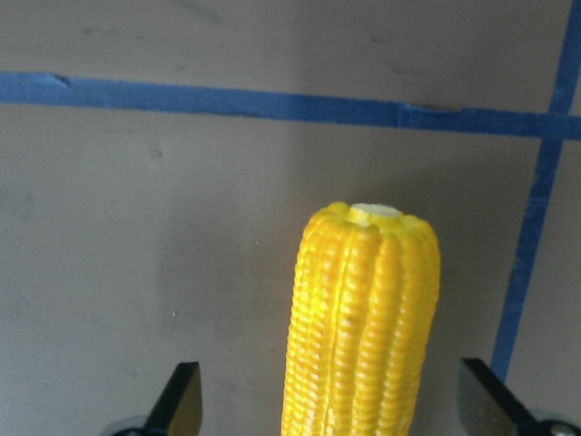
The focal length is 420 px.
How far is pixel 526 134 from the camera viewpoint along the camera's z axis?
170 mm

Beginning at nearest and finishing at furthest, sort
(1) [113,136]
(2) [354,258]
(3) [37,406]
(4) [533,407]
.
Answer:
(2) [354,258] < (1) [113,136] < (3) [37,406] < (4) [533,407]

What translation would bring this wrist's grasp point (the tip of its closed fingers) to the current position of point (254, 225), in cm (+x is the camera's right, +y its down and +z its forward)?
(-2.8, -5.5, 0.8)

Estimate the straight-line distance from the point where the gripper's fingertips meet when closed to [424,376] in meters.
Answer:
0.06

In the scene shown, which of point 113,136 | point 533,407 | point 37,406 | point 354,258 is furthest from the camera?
point 533,407

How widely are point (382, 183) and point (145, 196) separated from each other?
9.3 centimetres

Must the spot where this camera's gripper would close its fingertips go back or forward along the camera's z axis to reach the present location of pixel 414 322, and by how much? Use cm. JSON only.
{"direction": "back", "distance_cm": 2.8}

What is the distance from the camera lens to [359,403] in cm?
13.8

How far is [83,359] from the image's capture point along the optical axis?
176mm

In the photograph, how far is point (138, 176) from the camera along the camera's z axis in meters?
0.16

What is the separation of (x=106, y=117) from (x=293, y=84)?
0.07 meters

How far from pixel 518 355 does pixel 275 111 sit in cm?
16.2

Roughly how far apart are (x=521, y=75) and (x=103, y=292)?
186 millimetres

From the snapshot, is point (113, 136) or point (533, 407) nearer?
point (113, 136)

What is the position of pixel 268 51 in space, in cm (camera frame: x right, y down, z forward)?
(-0.9, -6.0, 15.1)

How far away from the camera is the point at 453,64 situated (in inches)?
6.28

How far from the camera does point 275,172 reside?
163 millimetres

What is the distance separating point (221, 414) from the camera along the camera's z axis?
0.19m

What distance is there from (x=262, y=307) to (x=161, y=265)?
1.79 inches

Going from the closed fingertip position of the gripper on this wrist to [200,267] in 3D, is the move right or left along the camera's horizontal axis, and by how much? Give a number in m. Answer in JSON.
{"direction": "left", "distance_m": 0.050}

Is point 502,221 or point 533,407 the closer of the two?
point 502,221

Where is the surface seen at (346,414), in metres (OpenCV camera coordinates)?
(0.017, 0.066, 0.140)

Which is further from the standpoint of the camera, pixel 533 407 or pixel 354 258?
pixel 533 407

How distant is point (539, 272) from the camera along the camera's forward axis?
0.620ft

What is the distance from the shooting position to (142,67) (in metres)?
0.15

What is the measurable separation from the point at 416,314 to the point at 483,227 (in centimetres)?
7.0

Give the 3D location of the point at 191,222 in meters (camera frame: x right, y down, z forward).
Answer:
(-0.041, 0.002, 0.165)
